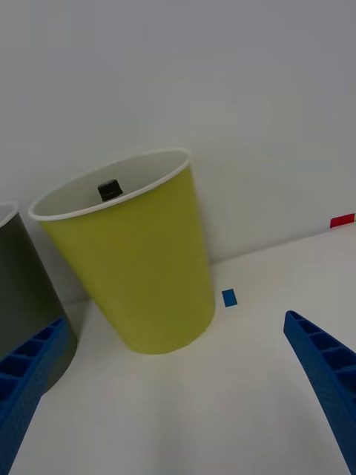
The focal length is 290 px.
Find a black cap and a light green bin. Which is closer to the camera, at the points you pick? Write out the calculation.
Black cap: at (110, 190), depth ≈ 41.9 cm
Light green bin: at (141, 267), depth ≈ 32.1 cm
Comparison: 32.1 < 41.9
Closer: light green bin
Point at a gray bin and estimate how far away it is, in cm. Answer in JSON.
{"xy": [26, 290], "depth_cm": 35.8}
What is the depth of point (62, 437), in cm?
33.0
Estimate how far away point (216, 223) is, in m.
0.511
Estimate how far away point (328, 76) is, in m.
0.415
